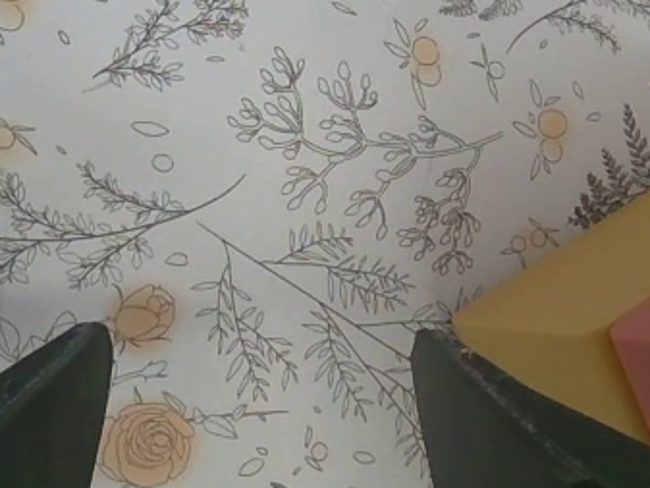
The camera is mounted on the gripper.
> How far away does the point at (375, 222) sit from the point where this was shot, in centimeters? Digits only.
26.0
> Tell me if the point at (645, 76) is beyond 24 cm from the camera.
yes
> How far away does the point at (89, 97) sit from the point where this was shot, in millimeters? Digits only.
226
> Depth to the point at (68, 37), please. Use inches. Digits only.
8.8
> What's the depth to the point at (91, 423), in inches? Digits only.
5.4
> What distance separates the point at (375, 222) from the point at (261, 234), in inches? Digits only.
1.6
